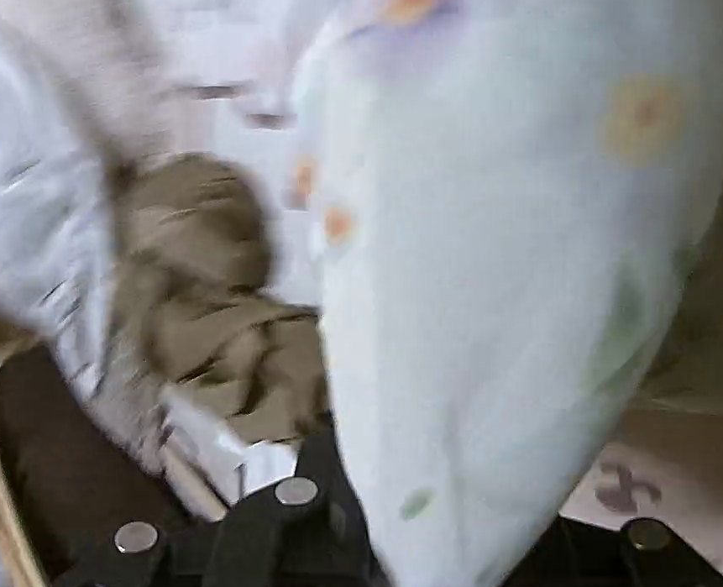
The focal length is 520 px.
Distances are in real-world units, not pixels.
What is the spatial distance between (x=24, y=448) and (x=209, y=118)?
2.464 feet

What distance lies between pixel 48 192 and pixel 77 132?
0.078 meters

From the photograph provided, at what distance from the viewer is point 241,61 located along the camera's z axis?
0.445m

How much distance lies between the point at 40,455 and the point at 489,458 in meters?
1.006

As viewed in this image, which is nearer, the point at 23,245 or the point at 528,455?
the point at 528,455

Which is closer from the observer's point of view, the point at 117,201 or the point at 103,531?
the point at 117,201

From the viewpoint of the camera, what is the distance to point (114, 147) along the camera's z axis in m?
0.527

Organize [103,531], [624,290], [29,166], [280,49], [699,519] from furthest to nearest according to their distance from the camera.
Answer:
[103,531] → [29,166] → [280,49] → [699,519] → [624,290]

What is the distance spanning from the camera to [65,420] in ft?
2.862

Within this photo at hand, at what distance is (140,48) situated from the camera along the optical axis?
55.8 cm

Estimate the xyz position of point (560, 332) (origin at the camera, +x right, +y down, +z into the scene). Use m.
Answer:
(0.024, 0.005, 0.060)

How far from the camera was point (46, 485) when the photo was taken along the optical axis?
75.1cm

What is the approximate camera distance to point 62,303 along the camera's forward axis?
1.805ft

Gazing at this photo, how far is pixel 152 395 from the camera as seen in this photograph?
2.047 feet

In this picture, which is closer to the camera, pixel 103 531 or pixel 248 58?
pixel 248 58

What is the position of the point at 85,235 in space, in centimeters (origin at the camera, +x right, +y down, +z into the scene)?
(-30.7, -5.9, 51.3)

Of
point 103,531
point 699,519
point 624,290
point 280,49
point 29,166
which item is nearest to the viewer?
point 624,290

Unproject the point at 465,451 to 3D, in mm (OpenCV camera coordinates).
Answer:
(13, 21, 64)

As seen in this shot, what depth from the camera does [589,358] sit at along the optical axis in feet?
0.195

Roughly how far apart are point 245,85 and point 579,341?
460 millimetres

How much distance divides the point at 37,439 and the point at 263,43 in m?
0.851

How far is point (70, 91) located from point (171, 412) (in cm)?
41.3

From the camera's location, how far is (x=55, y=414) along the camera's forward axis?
34.78 inches
